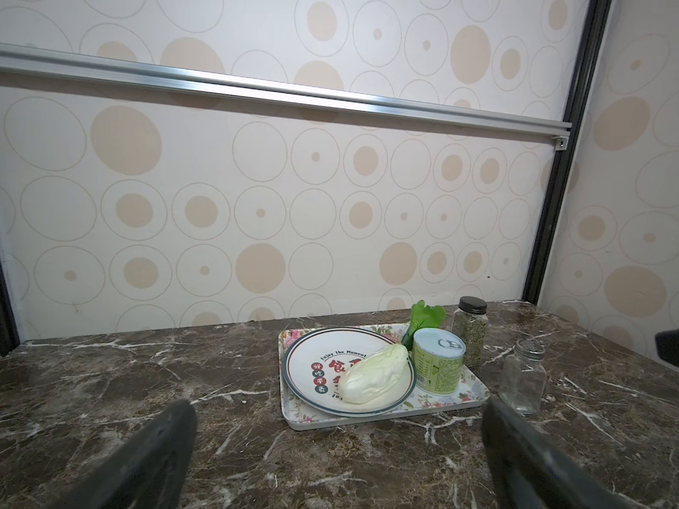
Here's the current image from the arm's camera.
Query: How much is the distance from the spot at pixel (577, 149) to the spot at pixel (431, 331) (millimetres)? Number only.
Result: 656
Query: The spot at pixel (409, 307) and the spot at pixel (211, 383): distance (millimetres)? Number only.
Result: 506
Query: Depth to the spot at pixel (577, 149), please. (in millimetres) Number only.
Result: 742
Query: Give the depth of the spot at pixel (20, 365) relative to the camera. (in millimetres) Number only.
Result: 420
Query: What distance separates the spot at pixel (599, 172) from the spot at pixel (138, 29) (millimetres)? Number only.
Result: 996
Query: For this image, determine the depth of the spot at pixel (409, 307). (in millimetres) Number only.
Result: 753
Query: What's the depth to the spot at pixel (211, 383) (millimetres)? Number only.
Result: 412
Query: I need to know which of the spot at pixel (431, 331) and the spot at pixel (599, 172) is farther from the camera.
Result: spot at pixel (599, 172)
